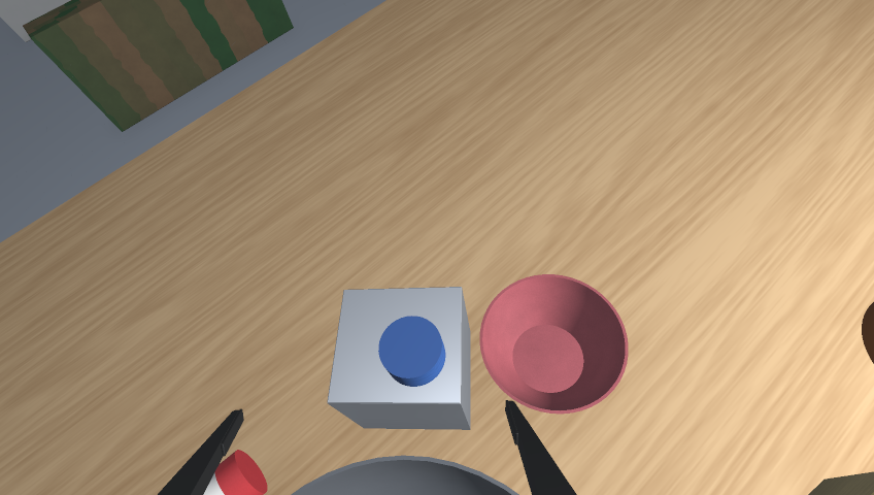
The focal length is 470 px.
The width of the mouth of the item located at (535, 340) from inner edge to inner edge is 8 centimetres.
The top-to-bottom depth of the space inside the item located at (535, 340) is 4 centimetres.
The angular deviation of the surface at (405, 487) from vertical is 25°.
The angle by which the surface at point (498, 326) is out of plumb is 27°.
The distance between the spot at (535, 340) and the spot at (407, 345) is 11 centimetres.
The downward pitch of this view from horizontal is 59°.
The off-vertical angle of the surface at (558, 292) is 25°.
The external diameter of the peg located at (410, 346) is 3 centimetres.
